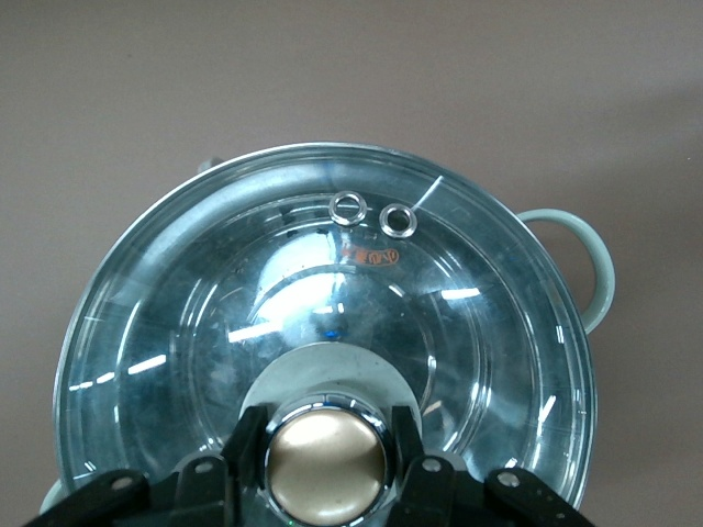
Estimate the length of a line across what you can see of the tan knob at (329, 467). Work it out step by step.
Real size ≈ 3.9 cm
Edge pixels: (267, 467), (385, 467)
Apparent size = 385 − 267 = 118 px
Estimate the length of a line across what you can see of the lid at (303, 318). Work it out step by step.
Real size ≈ 23.2 cm
Edge pixels: (75, 312), (581, 327)
Apparent size = √((581 − 75)² + (327 − 312)²) = 506 px
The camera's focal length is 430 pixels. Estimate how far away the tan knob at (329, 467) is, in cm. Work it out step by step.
Depth = focal length × real size / apparent size = 430 × 3.9 / 118 = 14.2 cm
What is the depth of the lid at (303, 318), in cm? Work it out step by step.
Depth = focal length × real size / apparent size = 430 × 23.2 / 506 = 19.7 cm
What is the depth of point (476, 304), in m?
0.210
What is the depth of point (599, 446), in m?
0.336
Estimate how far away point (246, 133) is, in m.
0.327
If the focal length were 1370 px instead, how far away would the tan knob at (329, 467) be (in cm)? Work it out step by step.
Depth = focal length × real size / apparent size = 1370 × 3.9 / 118 = 45.3 cm
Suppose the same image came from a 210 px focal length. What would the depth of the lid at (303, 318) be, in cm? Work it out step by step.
Depth = focal length × real size / apparent size = 210 × 23.2 / 506 = 9.6 cm
